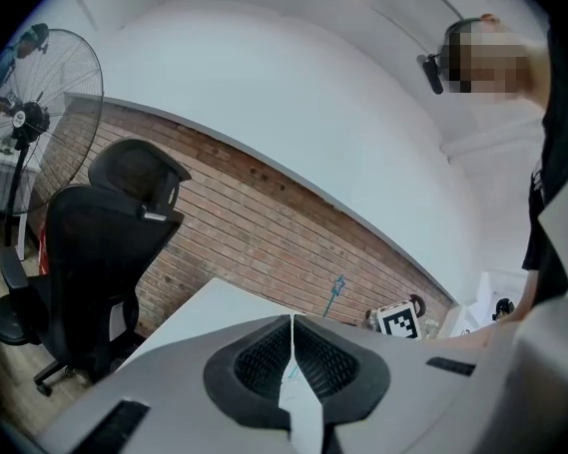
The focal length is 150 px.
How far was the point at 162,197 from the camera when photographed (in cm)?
35.0

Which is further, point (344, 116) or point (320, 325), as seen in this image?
point (344, 116)

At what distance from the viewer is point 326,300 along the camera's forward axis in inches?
35.85

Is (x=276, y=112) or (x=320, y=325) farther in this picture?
(x=276, y=112)

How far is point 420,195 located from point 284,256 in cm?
118.0

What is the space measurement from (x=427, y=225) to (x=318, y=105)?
4.043 ft

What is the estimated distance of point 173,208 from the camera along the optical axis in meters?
0.426

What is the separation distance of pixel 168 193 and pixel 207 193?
16.60 inches

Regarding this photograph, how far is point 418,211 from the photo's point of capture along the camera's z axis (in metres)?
0.937

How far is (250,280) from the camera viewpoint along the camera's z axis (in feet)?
2.657

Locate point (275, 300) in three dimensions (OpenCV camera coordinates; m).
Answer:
(-0.056, 0.441, 0.837)

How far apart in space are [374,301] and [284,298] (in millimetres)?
757

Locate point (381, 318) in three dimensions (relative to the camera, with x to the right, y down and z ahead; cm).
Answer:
(15.8, 14.6, 19.0)

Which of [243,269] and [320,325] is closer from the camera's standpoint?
[320,325]

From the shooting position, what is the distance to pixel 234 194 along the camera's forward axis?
80.4cm

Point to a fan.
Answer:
[39,114]

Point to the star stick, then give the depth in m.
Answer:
(337, 288), 0.929 m

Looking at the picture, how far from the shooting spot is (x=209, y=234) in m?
0.770

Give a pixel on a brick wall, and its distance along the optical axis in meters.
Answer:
(267, 232), 0.838 meters

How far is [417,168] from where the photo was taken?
94.8cm
